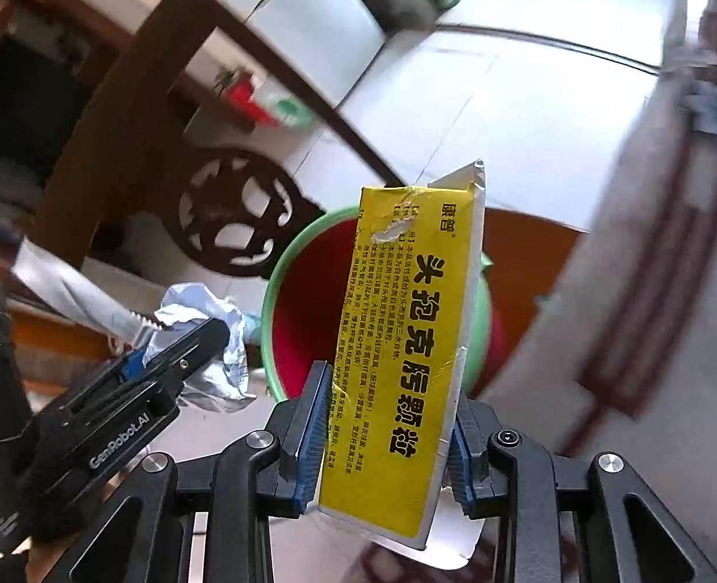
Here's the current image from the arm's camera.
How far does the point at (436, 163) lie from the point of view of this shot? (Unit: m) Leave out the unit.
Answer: 1.10
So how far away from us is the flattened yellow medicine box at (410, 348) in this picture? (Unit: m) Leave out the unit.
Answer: 0.09
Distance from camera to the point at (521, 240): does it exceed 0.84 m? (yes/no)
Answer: No.
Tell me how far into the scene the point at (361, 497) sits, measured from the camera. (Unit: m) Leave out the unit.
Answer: 0.09
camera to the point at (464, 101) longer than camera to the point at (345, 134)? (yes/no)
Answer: Yes.
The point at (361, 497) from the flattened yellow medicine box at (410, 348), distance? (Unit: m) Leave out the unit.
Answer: 0.05
